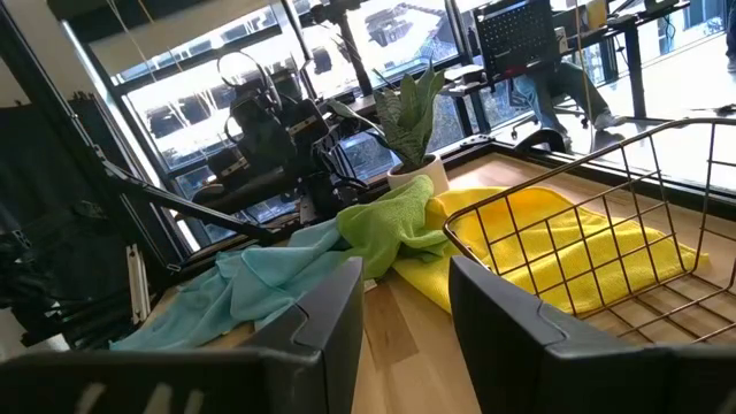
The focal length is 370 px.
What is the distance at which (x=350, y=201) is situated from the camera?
2.546 ft

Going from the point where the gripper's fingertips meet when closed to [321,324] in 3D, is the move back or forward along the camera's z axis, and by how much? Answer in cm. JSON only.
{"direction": "back", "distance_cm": 4.4}

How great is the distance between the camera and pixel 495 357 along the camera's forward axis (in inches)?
2.95

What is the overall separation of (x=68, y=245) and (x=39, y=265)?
66 mm

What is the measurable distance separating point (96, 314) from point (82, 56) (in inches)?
136.66

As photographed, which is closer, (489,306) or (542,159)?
(489,306)

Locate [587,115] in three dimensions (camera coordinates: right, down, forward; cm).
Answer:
(183.3, -79.1, 315.4)

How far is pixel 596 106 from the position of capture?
3154 millimetres

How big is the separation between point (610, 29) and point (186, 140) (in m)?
3.800

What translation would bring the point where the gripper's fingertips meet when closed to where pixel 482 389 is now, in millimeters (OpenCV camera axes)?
(14, 22, -27)

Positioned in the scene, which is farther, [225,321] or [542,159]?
[542,159]

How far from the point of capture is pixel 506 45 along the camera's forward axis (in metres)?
2.588

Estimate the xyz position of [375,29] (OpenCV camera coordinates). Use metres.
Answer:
(0.037, -1.695, 3.518)

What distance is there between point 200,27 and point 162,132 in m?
1.042

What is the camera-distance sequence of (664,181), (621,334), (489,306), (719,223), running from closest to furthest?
(489,306)
(621,334)
(719,223)
(664,181)

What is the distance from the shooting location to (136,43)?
331.2 centimetres

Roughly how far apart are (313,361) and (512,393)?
40 millimetres

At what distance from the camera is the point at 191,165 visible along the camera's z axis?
3.647 metres

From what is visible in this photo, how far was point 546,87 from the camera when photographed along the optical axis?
3.033 m

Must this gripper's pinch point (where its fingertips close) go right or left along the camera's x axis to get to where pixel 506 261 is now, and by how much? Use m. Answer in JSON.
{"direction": "right", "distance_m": 0.139}

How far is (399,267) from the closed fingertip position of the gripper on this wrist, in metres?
0.370

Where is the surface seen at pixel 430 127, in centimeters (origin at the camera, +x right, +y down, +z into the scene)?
(10.2, -14.1, 64.7)

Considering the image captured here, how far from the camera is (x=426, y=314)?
1.268 ft

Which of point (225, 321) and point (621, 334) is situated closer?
point (621, 334)

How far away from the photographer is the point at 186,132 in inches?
139.79

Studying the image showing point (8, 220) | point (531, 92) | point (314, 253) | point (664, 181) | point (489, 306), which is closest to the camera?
point (489, 306)

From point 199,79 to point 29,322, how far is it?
318.3 centimetres
